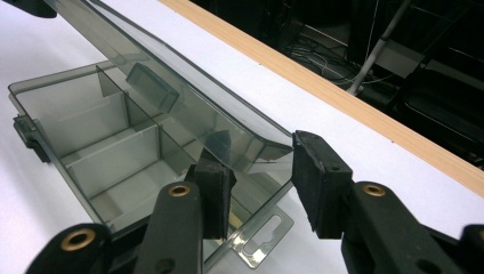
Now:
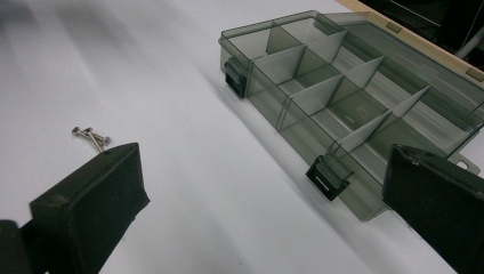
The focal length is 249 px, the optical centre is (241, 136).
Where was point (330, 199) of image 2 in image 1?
out of view
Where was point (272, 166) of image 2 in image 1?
hidden
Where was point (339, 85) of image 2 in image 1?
[161, 135]
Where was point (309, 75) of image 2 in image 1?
[139, 124]
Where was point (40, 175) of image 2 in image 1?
out of view
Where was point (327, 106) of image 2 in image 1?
[161, 158]
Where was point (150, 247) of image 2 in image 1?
out of view
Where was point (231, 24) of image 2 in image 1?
[72, 67]
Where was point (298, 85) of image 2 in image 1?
[134, 134]
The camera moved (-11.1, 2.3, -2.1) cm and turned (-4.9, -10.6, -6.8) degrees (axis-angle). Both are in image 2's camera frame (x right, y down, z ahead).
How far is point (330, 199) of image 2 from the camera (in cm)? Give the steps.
In image 1: out of view, so can't triangulate
Depth ≈ 17.6 cm
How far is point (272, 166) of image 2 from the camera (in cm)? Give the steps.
In image 1: hidden, so can't triangulate
Depth ≈ 19.6 cm
